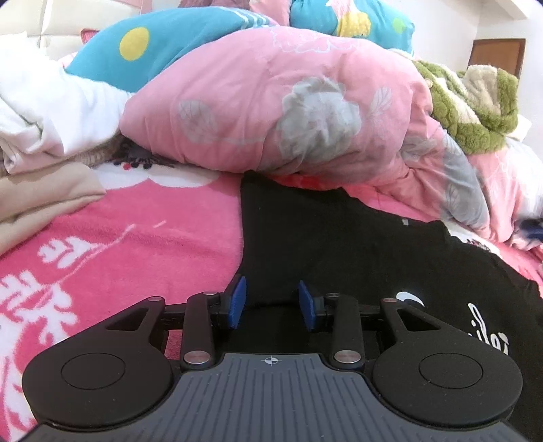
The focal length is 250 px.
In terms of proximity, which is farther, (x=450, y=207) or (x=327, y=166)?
(x=450, y=207)

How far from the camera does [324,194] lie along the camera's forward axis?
32.0 centimetres

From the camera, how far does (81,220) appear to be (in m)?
0.160

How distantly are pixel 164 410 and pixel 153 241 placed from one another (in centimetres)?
14.5

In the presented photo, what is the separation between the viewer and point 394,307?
86mm

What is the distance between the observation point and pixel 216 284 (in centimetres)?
15.6

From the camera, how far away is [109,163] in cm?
25.4

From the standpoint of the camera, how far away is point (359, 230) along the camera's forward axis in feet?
0.876

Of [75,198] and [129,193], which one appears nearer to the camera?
[75,198]

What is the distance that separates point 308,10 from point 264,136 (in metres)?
0.419

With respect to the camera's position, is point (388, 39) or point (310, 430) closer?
point (310, 430)

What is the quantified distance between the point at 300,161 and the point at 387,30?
48.1 centimetres

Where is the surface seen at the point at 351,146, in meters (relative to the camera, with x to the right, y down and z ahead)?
(0.091, -0.089, 0.276)

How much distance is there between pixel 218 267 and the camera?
170 mm

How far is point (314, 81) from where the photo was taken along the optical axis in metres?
0.242

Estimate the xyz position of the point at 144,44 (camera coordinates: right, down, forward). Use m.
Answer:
(-0.183, -0.257, 0.263)

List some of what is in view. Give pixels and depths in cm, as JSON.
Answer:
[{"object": "heaped pink quilt", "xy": [272, 102], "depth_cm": 23.9}]

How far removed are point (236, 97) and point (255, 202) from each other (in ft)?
0.364
